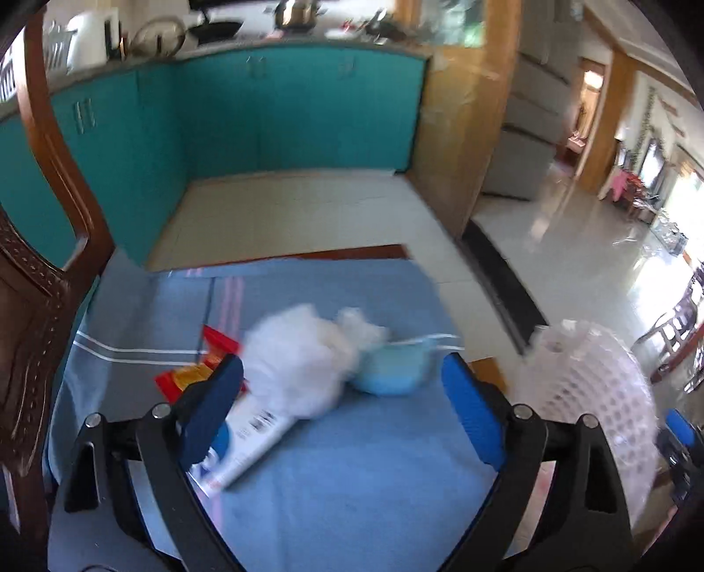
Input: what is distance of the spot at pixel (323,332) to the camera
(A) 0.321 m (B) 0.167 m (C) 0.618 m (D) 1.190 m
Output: (B) 0.167 m
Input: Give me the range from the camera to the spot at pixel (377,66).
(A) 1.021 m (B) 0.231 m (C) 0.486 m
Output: (A) 1.021 m
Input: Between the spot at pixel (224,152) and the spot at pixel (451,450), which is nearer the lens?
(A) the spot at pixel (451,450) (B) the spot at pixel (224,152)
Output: (A) the spot at pixel (451,450)
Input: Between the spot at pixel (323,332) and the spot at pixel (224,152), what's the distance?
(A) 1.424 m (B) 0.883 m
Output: (A) 1.424 m
